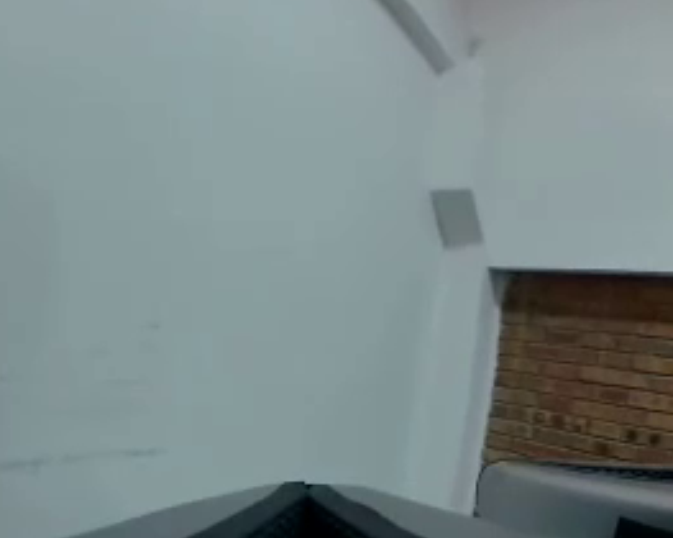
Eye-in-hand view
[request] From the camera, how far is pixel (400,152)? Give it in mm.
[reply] 1118 millimeters
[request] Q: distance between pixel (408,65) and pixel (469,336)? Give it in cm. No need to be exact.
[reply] 90 centimeters
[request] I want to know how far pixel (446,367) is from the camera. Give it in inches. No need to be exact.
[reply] 50 inches
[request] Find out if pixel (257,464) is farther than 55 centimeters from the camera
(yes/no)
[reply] yes
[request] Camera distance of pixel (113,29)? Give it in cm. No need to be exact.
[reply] 47 centimeters
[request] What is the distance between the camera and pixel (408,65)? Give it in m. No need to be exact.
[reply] 1.17 meters
